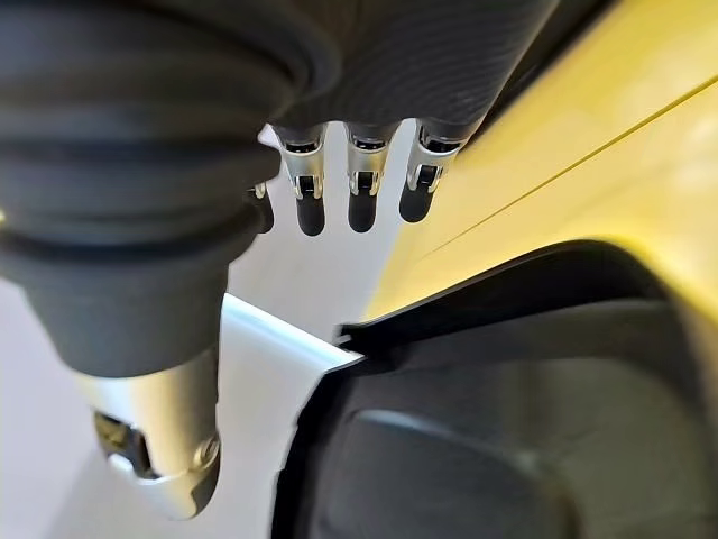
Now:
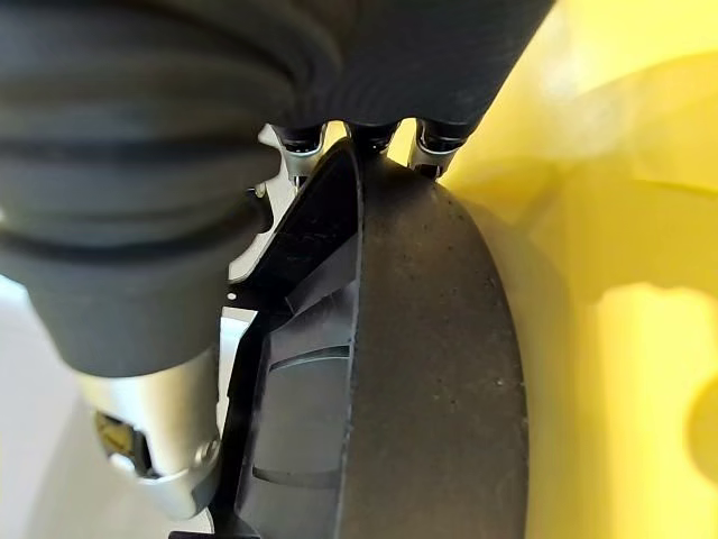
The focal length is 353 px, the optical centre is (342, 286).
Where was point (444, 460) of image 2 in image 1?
out of view
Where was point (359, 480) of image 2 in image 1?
out of view
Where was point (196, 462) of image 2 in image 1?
on the gripper
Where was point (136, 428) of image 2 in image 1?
on the gripper
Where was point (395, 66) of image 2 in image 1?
on the gripper
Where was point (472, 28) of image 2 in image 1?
on the gripper
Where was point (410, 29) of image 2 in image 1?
on the gripper
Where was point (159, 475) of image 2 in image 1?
on the gripper
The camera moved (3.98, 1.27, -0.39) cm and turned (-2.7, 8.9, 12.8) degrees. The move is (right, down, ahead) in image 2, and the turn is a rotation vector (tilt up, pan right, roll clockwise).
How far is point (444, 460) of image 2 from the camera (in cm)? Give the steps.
Same point in image 1: out of view, so can't triangulate
Depth by eye ≈ 6.0 cm
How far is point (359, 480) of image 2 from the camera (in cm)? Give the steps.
Same point in image 1: out of view, so can't triangulate
Depth by eye ≈ 5.3 cm
